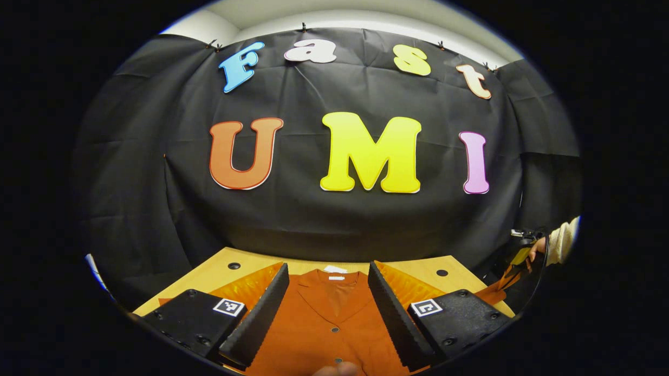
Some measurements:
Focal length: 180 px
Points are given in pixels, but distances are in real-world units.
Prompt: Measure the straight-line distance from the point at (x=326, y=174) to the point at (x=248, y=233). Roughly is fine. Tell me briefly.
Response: Best guess: 40 cm.

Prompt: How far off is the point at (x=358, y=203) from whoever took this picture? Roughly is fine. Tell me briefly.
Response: About 55 cm.

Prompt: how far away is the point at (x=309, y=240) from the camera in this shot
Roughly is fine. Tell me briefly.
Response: Its depth is about 59 cm.

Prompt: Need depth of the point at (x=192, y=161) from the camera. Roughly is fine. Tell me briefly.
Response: Somewhere near 50 cm.

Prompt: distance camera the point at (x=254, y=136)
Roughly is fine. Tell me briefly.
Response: 53 cm or so.

